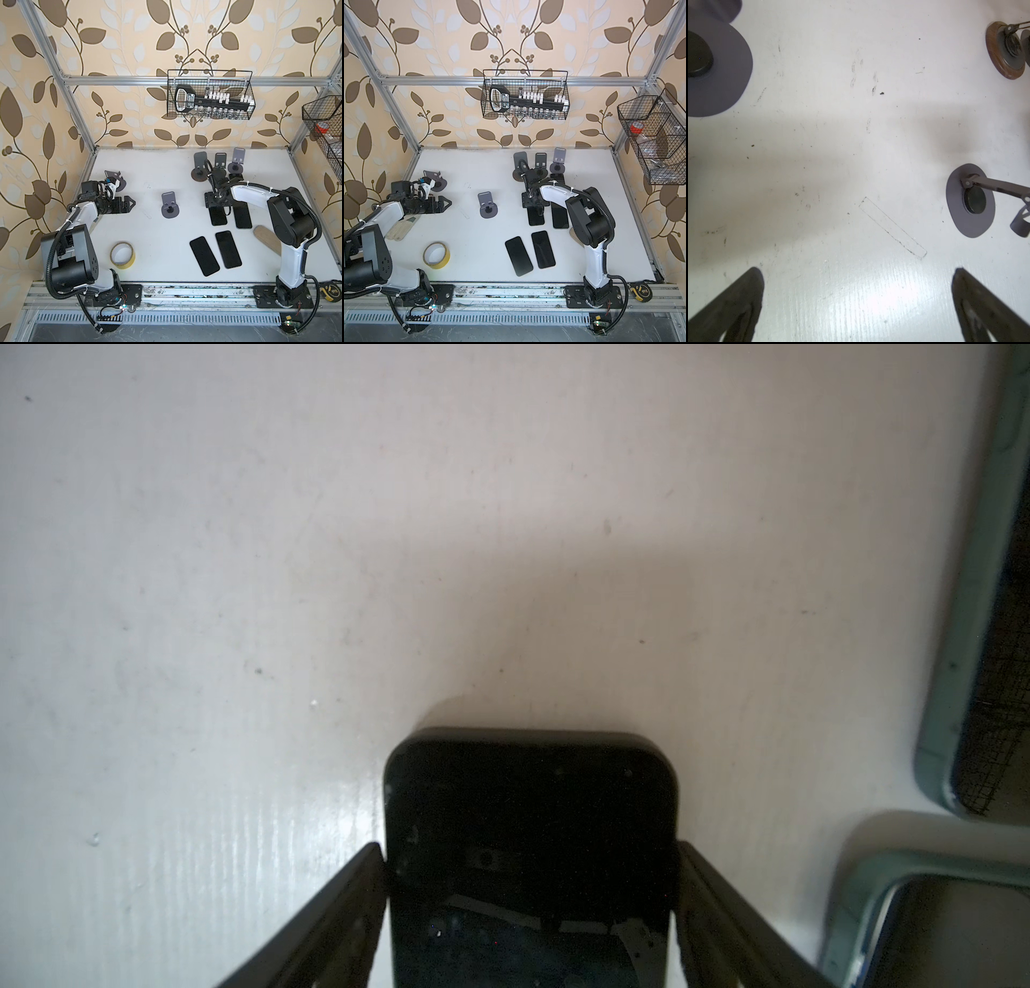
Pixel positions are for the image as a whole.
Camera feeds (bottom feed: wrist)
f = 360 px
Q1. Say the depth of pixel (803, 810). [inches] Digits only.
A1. 3.7

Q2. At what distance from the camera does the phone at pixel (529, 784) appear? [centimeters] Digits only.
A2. 8.4

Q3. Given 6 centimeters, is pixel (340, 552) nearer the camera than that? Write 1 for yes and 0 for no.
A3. 0

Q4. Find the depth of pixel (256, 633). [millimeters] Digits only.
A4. 94

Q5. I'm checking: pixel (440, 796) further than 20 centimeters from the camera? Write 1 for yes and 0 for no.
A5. 0

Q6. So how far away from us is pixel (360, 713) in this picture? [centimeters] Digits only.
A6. 9.6

